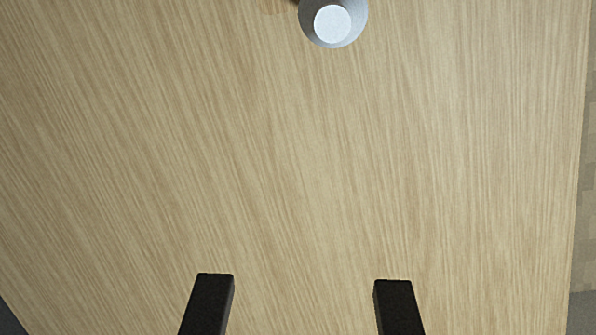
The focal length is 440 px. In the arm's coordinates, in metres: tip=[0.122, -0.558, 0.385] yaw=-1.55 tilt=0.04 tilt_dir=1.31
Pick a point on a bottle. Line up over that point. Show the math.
Bottle: at (332, 20)
Going straight down, the gripper lands at: (324, 42)
Offset right in the image ≈ 0.007 m
Offset up in the image ≈ 0.026 m
Image right, in the arm's axes = (cos(yaw), sin(yaw)) = (cos(-1.55), sin(-1.55)) = (0.021, -1.000)
Image up, in the arm's axes = (-sin(yaw), cos(yaw)) = (1.000, 0.021)
Move = offset right × image right + offset up × image up = 0.007 × (0.021, -1.000) + 0.026 × (1.000, 0.021) = (0.026, -0.006) m
Goal = tip + move = (0.122, -0.558) + (0.026, -0.006) = (0.148, -0.564) m
Length of the move = √(0.026² + (-0.006)²) = 0.027 m
Lined up already (within 0.02 m)? 0.027 ≥ 0.02, so no
